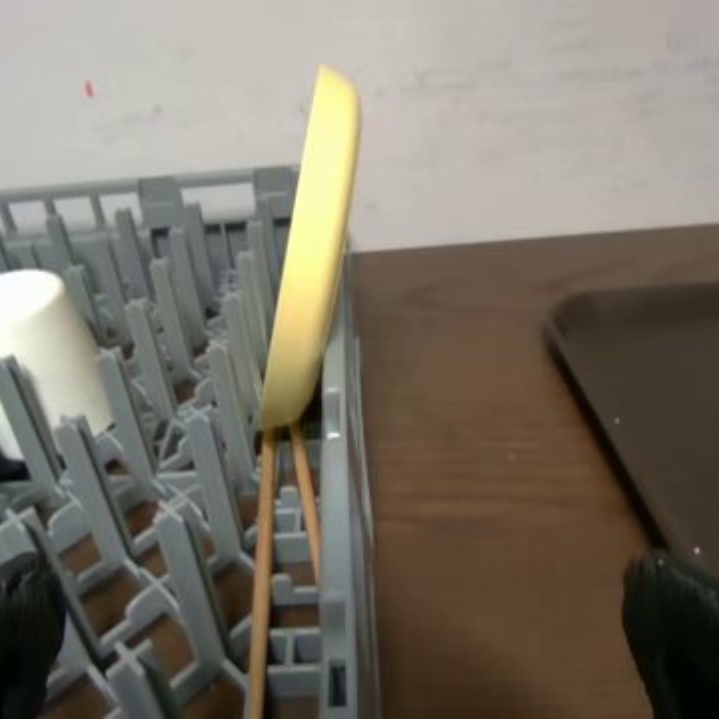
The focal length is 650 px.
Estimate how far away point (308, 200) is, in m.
0.249
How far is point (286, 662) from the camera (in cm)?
24.6
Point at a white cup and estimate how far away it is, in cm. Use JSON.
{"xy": [14, 316], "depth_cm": 32.0}
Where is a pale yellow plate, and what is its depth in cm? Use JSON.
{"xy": [320, 212], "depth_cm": 24.9}
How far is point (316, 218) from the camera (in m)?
0.249
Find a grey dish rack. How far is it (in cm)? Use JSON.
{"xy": [168, 272], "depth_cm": 40.1}
